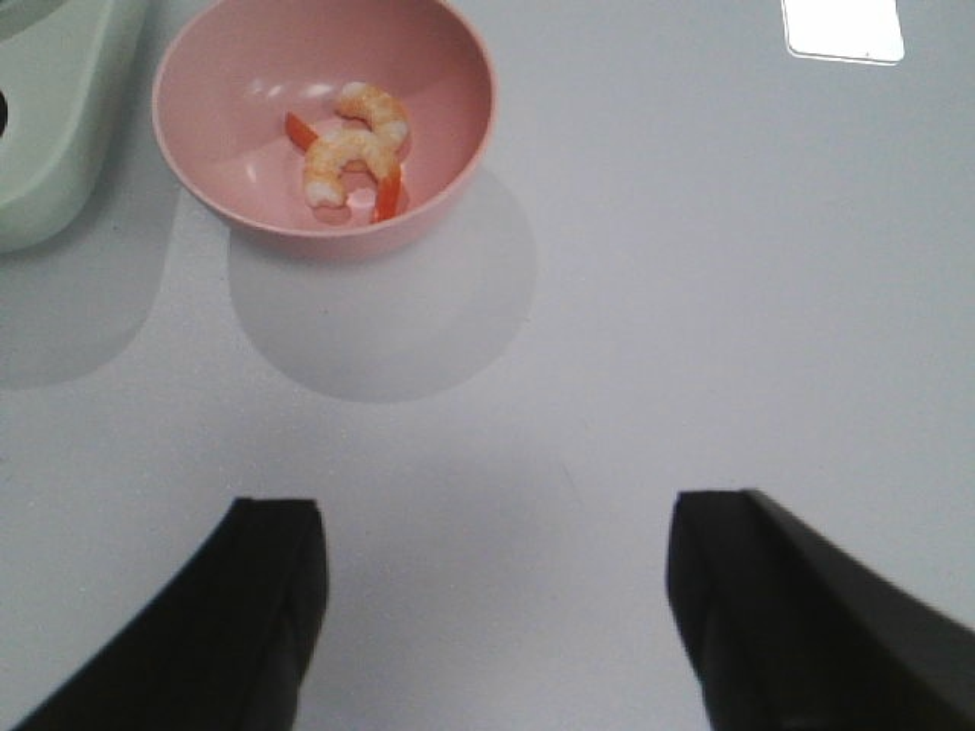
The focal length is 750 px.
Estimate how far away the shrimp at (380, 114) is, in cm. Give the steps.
Actual size ≈ 3.7 cm
Edges: (342, 89), (407, 133)
Apparent size = √((407 - 342)² + (133 - 89)²) = 78 px
Distance from the camera = focal length · actual size / apparent size = 750 · 3.7 / 78 = 35.6 cm
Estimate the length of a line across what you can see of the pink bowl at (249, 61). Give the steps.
Actual size ≈ 12.8 cm
Edges: (156, 127), (491, 127)
Apparent size = 491 - 156 = 335 px
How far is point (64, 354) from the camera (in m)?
0.313
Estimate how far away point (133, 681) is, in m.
0.074
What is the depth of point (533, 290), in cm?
33.7
